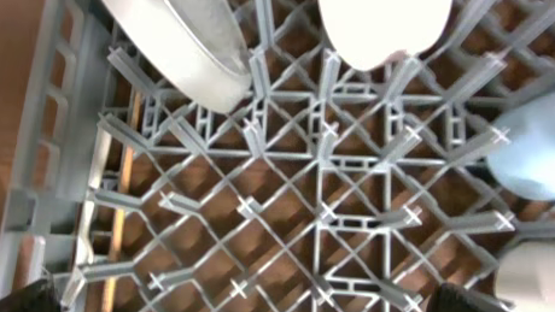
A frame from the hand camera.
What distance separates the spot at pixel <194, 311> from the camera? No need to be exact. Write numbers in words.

Three hundred twenty-six millimetres

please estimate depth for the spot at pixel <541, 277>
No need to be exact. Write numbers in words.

Two hundred sixty-five millimetres

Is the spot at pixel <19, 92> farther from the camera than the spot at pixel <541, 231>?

Yes

